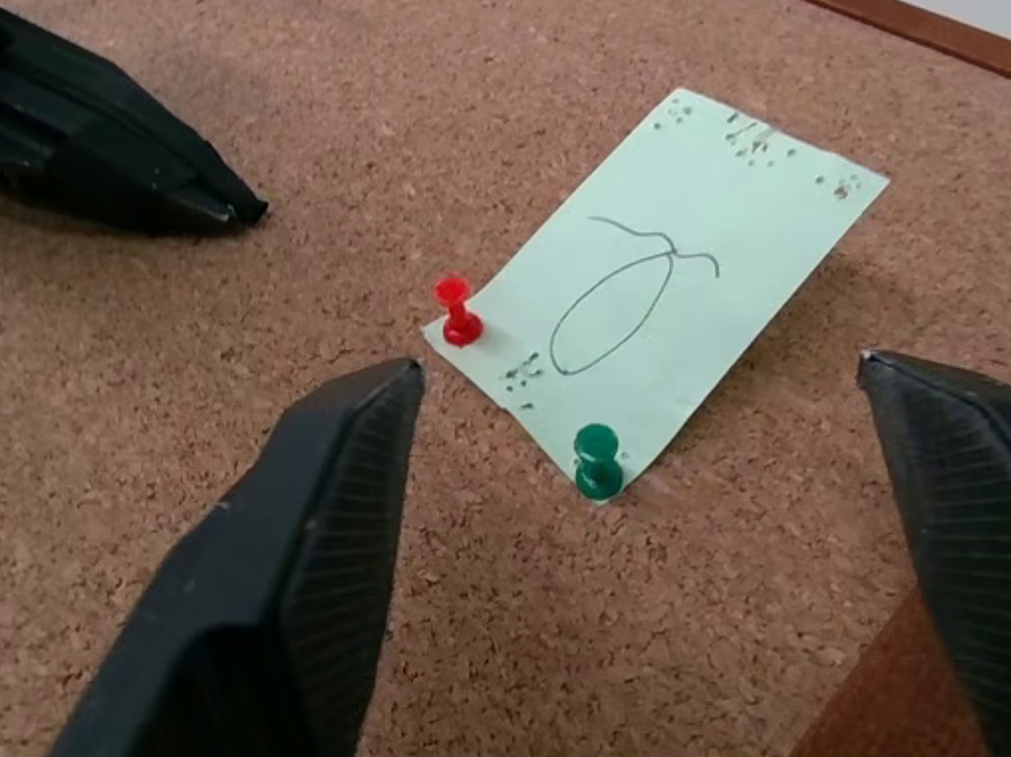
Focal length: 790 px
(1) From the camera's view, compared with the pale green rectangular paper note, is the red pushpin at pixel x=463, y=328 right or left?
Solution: left
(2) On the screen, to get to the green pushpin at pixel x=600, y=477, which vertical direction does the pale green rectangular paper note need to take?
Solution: down
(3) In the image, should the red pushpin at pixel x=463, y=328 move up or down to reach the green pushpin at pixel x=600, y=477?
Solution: down
